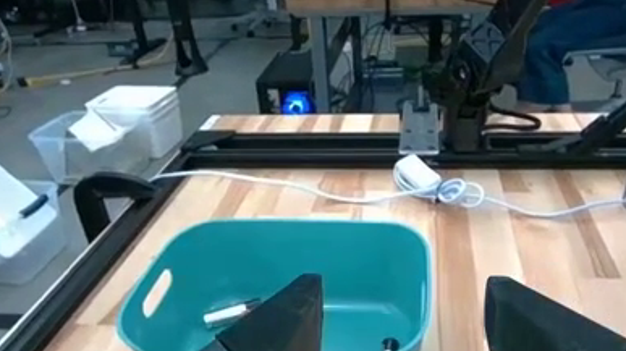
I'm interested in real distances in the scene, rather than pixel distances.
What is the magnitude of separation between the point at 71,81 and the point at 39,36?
1.27 meters

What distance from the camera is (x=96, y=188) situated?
61.5 cm

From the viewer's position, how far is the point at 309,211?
595 mm

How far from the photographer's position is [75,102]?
361.3 centimetres

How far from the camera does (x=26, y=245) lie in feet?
6.21

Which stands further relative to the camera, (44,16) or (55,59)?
(44,16)

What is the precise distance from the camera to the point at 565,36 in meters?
2.08

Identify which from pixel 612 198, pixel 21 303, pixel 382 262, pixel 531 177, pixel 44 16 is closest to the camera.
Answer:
pixel 382 262

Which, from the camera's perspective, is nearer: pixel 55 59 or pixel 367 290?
pixel 367 290

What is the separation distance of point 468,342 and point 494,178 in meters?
0.27

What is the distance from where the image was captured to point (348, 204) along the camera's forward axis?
59.8 centimetres

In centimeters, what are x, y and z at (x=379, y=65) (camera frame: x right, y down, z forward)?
(39.0, -63.3, 305.9)

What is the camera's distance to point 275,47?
4208 mm

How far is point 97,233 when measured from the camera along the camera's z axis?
63.4cm

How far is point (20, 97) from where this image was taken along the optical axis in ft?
12.45

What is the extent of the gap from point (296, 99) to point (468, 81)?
4.926 ft

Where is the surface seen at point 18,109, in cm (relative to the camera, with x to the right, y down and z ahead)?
(-189.4, -42.2, 358.7)

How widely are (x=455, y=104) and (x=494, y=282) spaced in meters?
0.55

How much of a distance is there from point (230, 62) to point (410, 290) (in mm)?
3704

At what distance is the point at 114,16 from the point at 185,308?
4990 mm

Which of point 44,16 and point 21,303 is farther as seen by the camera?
point 44,16

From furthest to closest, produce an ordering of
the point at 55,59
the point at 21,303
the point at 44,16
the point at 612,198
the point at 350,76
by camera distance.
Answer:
the point at 44,16
the point at 55,59
the point at 350,76
the point at 21,303
the point at 612,198

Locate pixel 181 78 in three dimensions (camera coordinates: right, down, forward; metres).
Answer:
(-0.870, -0.647, 3.665)
